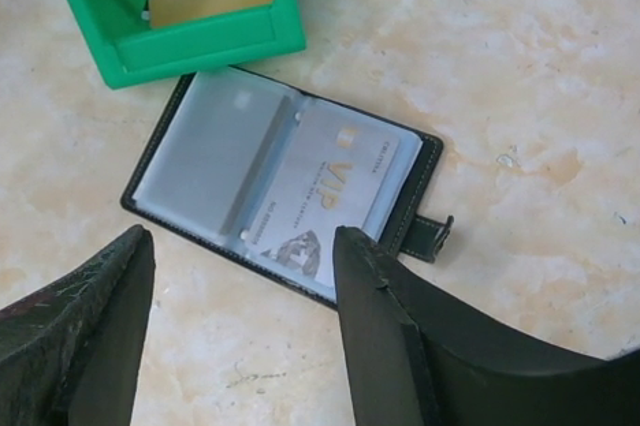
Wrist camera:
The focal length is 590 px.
The pale VIP card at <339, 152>, as compared with the green bin at <142, 55>, is found further to the right in the image.
The way the pale VIP card must go, vertically in the frame, to land at the green bin at <142, 55> is up.
